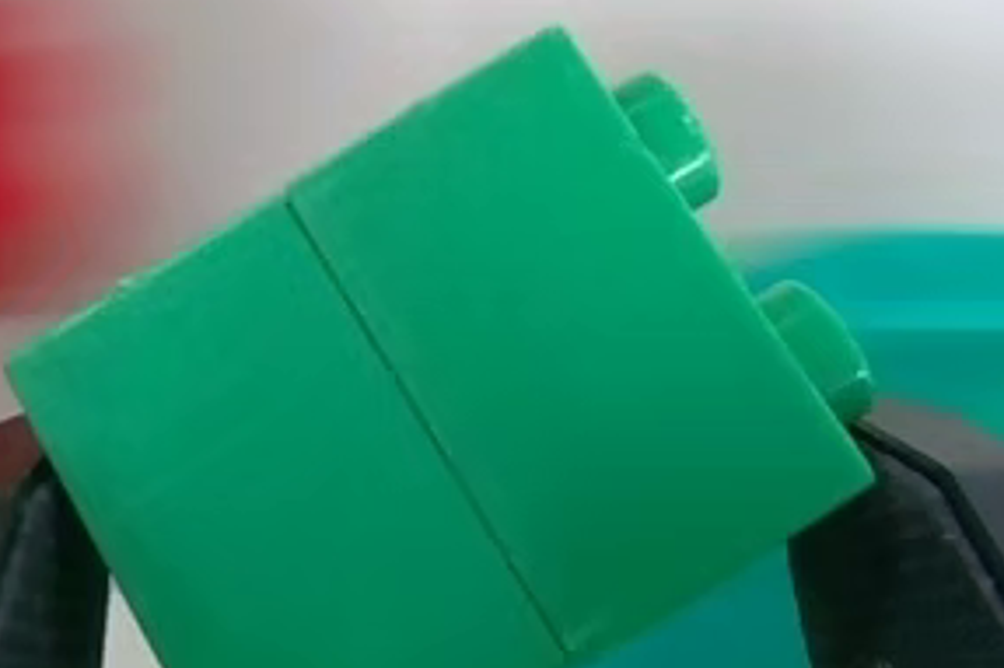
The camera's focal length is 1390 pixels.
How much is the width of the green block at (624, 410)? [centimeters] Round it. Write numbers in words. Two centimetres
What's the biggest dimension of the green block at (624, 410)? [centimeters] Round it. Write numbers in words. Three centimetres
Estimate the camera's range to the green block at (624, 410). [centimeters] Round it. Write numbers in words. Eight centimetres
